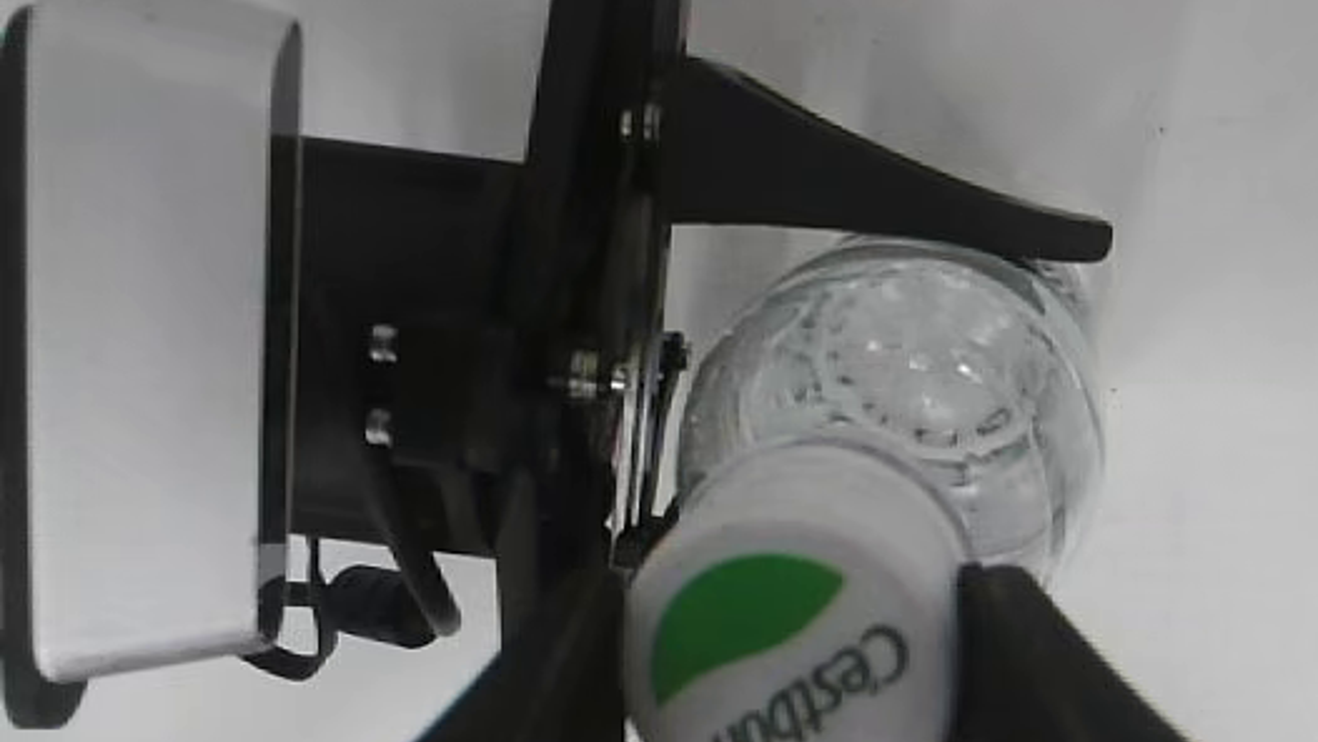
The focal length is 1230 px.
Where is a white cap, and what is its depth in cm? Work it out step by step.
Position in the image: (793, 612)
Endpoints: (625, 618), (956, 650)
Size in the image = sqrt((956 - 625)^2 + (650 - 618)^2) = 333 px
Real size ≈ 2.9 cm
Distance = focal length * real size / size in the image = 1230 * 2.9 / 333 = 10.7 cm
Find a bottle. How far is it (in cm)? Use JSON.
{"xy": [828, 462], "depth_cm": 11.3}
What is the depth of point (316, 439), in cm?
17.5
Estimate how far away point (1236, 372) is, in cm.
26.1
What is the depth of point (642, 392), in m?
0.21
